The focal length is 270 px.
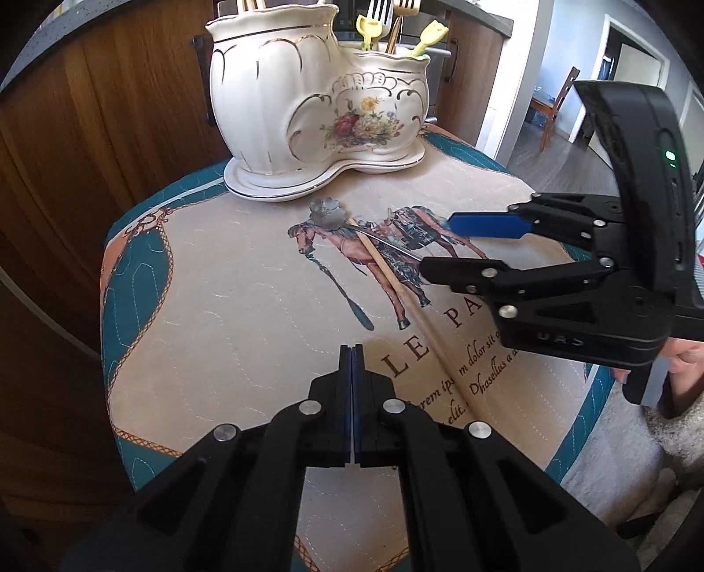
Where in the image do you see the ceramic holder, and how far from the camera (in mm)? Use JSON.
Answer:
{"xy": [317, 110], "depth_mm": 139}

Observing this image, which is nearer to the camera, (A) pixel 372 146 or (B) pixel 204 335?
(B) pixel 204 335

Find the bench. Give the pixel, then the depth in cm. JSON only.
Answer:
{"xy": [185, 282], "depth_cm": 15.9}

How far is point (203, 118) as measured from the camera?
0.301 metres

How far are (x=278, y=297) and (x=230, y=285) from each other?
34 millimetres

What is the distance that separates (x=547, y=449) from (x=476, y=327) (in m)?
0.093

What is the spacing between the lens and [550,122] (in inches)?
56.41

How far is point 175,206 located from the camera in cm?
19.7

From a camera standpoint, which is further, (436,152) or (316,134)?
(436,152)

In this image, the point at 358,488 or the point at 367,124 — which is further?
the point at 367,124

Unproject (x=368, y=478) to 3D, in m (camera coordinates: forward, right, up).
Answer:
(0.105, 0.009, -0.089)

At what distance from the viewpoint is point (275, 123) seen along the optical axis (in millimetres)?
136

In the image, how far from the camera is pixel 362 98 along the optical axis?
153 mm

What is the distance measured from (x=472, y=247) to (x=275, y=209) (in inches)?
6.09

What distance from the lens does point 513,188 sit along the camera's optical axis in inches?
9.54

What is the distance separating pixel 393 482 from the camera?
4.06 inches

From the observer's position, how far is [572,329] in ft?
0.243

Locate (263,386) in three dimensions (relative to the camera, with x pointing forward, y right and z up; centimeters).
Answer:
(12.8, -4.4, -5.0)

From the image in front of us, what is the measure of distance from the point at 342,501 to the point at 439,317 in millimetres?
115
